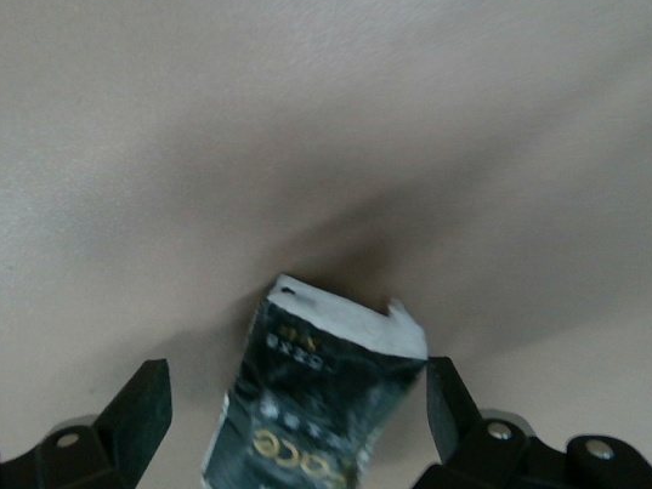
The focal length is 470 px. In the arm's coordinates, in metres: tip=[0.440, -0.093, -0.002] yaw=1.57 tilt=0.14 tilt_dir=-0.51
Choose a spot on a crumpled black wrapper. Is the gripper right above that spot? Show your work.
Crumpled black wrapper: at (321, 393)
Spot straight below the gripper: (298, 370)
Error right in the image ≈ 0.009 m
Error up in the image ≈ 0.004 m
Image right, in the arm's axes = (cos(yaw), sin(yaw)) = (cos(1.57), sin(1.57)) = (0.001, 1.000)
Image up, in the arm's axes = (-sin(yaw), cos(yaw)) = (-1.000, 0.001)
Move = error right × image right + error up × image up = 0.009 × (0.001, 1.000) + 0.004 × (-1.000, 0.001) = (-0.004, 0.009) m
New position = tip + move = (0.440, -0.093) + (-0.004, 0.009) = (0.436, -0.084) m
Distance to move = √((-0.004)² + 0.009²) = 0.010 m
Lined up (within 0.02 m)? 0.010 < 0.02, so yes
